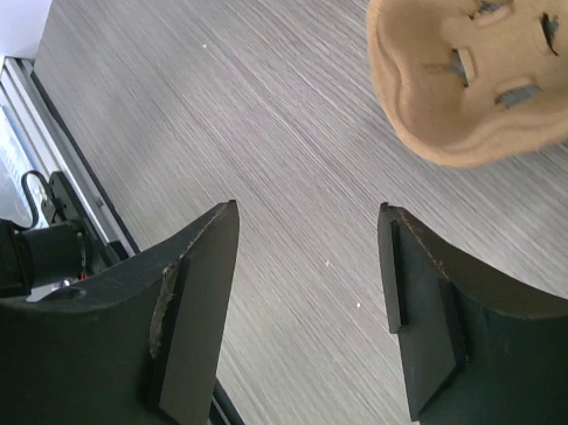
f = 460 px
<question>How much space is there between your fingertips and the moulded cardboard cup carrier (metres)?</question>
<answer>Around 0.153 m, I'd say.</answer>
